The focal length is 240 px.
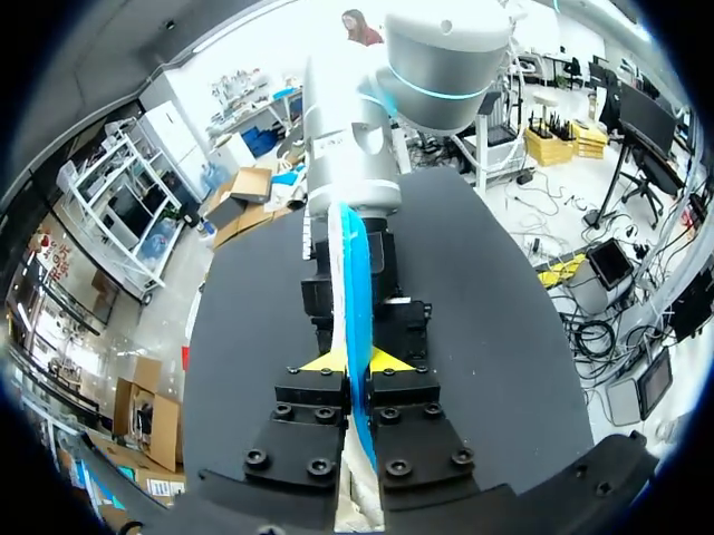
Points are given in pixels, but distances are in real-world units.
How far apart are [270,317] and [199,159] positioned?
4.14 meters

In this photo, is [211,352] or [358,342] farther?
[211,352]

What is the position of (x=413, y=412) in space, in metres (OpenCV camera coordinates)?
(0.019, 0.052, 0.067)

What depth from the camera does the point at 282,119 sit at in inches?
134.79

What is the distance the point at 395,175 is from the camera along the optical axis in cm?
21.8

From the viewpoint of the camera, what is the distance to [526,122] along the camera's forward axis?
1.47 metres

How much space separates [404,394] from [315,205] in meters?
0.18

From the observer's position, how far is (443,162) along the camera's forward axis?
1.62 metres

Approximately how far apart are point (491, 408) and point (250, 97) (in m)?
4.90

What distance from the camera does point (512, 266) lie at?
0.31 meters

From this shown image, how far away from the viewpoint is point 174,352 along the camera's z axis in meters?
1.43

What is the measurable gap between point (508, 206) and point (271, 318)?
154.9cm

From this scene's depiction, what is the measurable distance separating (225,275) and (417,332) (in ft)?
1.59

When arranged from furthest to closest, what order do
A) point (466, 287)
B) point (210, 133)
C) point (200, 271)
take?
point (210, 133) > point (200, 271) > point (466, 287)

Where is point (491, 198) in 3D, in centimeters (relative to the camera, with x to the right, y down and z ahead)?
(90.8, -42.9, 140.3)

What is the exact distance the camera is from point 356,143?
0.646ft

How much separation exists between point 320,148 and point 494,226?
0.32 meters

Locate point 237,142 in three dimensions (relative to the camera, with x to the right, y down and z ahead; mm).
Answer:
(-1758, -1717, 2754)

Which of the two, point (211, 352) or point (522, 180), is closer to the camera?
point (211, 352)

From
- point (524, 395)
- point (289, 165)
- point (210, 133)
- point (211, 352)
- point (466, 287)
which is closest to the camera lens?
point (524, 395)

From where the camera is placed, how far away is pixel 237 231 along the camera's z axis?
43.10 inches

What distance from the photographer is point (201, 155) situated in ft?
10.21
